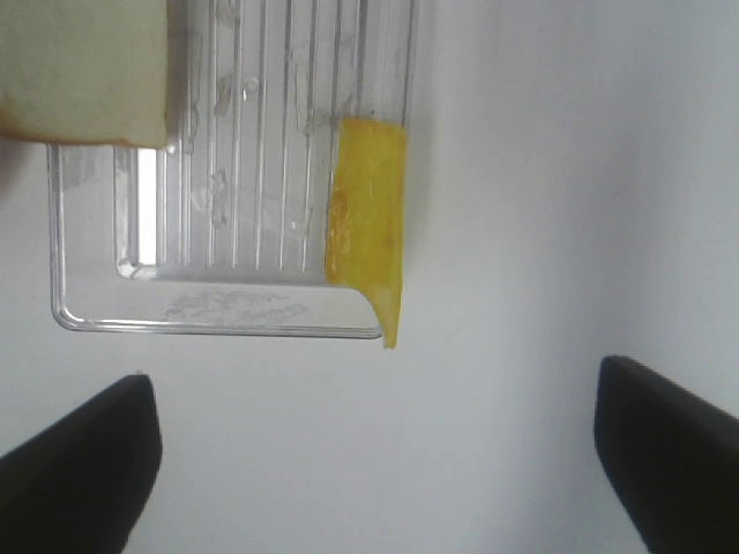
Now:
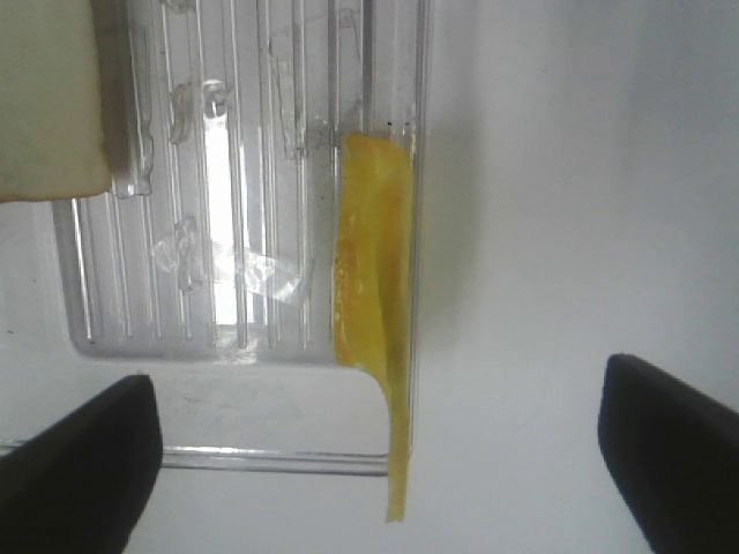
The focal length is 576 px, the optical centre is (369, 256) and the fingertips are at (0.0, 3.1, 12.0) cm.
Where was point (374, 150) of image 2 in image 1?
[368, 126]
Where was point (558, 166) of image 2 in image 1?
[492, 148]
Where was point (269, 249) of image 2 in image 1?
[280, 198]
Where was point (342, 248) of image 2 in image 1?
[336, 199]
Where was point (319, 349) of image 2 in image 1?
[312, 272]
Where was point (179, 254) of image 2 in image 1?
[212, 198]
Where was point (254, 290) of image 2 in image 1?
[267, 227]
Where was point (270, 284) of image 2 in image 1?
[279, 223]
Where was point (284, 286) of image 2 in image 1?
[290, 226]
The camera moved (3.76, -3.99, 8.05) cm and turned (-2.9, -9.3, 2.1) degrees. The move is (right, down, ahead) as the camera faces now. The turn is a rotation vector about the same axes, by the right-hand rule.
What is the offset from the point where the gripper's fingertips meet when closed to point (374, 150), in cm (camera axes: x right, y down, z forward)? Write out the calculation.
In image 1: (368, 126)
Lens distortion: small
With the camera's turn undone = (368, 126) rotated by (2.9, 9.3, -2.1) degrees = (457, 91)
Parallax in x = 457 - 374 = 83 px
Pixels from centre = 457 - 369 = 88 px
Depth = (focal length · move right - pixels from centre · move ahead) / parallax = (576 · 3.76 - 88 · 8.05) / 83 = (2165.76 - 708.4) / 83 = 1457.36 / 83 = 17.6 cm
Right of the camera = (x - centre x) · depth / focal length = (374 - 369) · 17.6 / 576 = 0.2 cm
Down from the camera = (y - centre y) · depth / focal length = (150 - 256) · 17.6 / 576 = -3.2 cm
Offset = (right, down, depth) - fingertips = (0.2, -3.2, 17.6) - (0.0, 3.1, 12.0) = (0.2, -6.3, 5.6) cm
If I closed now, would that point be between the fingertips? no
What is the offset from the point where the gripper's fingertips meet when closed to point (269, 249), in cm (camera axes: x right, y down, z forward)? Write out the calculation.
In image 1: (280, 198)
Lens distortion: small
With the camera's turn undone = (280, 198) rotated by (2.9, 9.3, -2.1) degrees = (371, 171)
Parallax in x = 371 - 269 = 102 px
Pixels from centre = 371 - 369 = 2 px
Depth = (focal length · move right - pixels from centre · move ahead) / parallax = (576 · 3.76 - 2 · 8.05) / 102 = (2165.76 - 16.1) / 102 = 2149.66 / 102 = 21.1 cm
Right of the camera = (x - centre x) · depth / focal length = (269 - 369) · 21.1 / 576 = -3.7 cm
Down from the camera = (y - centre y) · depth / focal length = (249 - 256) · 21.1 / 576 = -0.3 cm
Offset = (right, down, depth) - fingertips = (-3.7, -0.3, 21.1) - (0.0, 3.1, 12.0) = (-3.7, -3.4, 9.1) cm
If I closed now, would that point be between the fingertips? no
